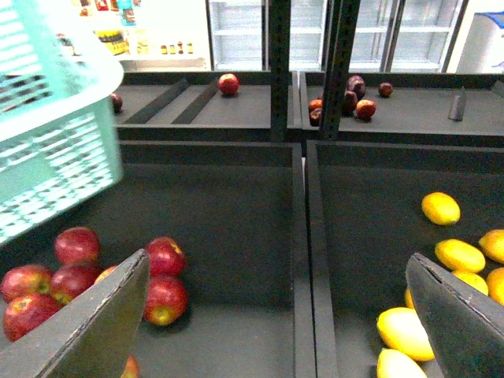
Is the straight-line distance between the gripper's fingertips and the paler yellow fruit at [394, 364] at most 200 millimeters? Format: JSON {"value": false}
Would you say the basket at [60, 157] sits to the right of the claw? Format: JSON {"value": false}
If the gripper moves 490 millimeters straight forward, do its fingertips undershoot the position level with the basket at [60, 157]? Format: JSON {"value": false}
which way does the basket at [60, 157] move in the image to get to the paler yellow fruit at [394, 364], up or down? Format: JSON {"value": "down"}
